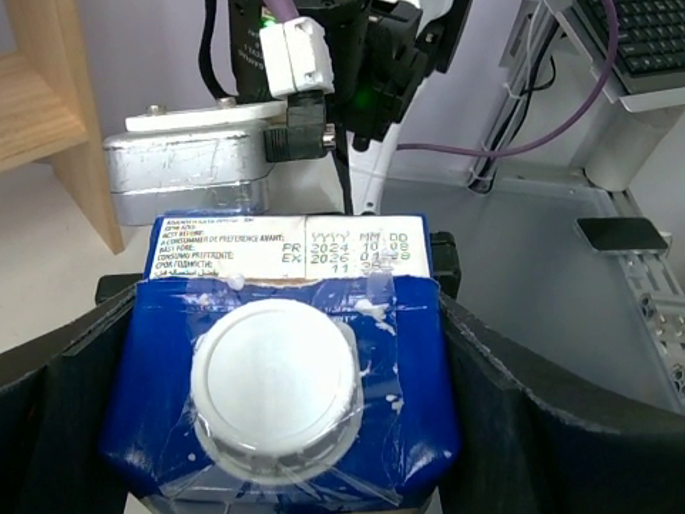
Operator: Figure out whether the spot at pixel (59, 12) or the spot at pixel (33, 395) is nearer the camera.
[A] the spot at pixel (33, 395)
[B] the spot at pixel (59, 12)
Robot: A
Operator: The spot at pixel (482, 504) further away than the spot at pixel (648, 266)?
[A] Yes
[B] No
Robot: B
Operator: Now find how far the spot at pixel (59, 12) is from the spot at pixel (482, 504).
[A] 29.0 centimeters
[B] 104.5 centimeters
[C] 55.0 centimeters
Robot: C
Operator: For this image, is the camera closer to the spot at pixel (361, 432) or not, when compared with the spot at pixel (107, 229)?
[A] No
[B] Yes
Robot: B
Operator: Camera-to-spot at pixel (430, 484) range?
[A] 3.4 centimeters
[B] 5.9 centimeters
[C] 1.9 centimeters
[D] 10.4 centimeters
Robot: D
